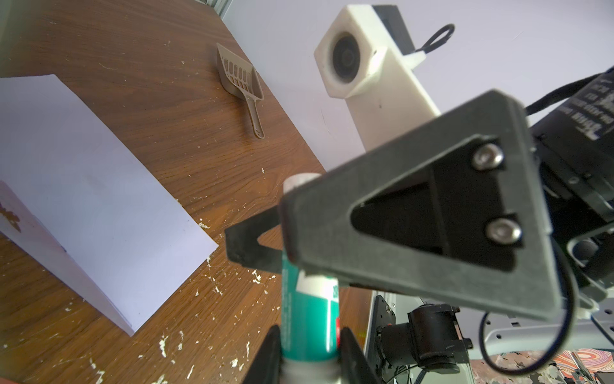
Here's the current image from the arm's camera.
From the viewpoint of this photo, the spot at column 126, row 269 is 0.19 meters away.
The estimated depth of the spot at column 82, row 188 from the camera is 0.19 meters.
Taking depth into account, the spot at column 78, row 324 and the spot at column 450, row 359 are 0.43 meters apart.
The spot at column 114, row 356 has a depth from the camera of 0.16 meters.
The spot at column 97, row 36 sits 0.26 meters from the camera.
Checking the spot at column 450, row 359 against the spot at column 78, row 324, the farther from the camera turns out to be the spot at column 450, row 359.
The picture puts the spot at column 92, row 112 at a depth of 0.22 meters.
